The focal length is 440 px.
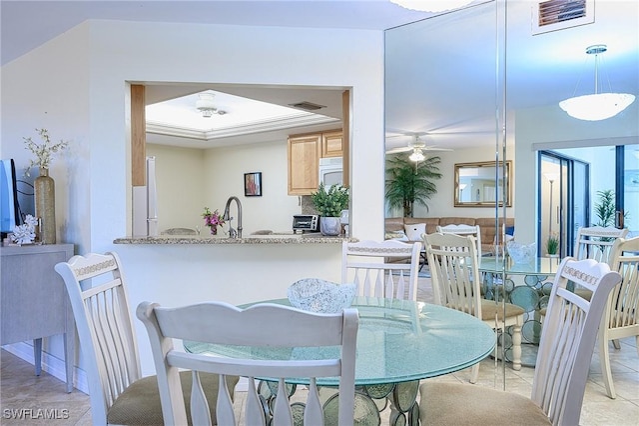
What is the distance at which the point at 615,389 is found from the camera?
277cm

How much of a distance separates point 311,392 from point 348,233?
213cm

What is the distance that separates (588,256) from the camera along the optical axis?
10.8 feet

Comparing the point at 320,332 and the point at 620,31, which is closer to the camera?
the point at 320,332

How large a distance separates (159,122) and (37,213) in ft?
10.6

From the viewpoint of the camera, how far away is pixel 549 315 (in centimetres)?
154

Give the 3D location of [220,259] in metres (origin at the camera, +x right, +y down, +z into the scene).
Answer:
(-0.65, 0.30, 2.87)

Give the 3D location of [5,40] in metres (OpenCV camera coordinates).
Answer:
(-2.18, -1.19, 3.04)

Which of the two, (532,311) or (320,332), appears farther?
(532,311)

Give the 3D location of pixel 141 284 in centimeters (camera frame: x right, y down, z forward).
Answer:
(-114, 46, 279)

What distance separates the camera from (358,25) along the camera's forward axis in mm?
2859

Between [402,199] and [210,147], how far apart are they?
4762 millimetres

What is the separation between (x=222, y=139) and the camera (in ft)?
21.2

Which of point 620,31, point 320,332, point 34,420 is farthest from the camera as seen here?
point 620,31

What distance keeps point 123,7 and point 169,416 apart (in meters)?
2.45

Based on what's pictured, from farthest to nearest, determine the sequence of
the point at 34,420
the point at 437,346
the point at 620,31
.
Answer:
the point at 620,31, the point at 34,420, the point at 437,346

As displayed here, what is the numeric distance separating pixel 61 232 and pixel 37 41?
1.34 m

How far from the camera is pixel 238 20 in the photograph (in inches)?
109

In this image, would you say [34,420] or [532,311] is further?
[532,311]

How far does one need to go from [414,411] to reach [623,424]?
1.56 meters

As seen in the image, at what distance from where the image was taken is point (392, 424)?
1.57 meters

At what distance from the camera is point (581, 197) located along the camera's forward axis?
131 inches

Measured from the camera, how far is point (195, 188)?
7512 mm
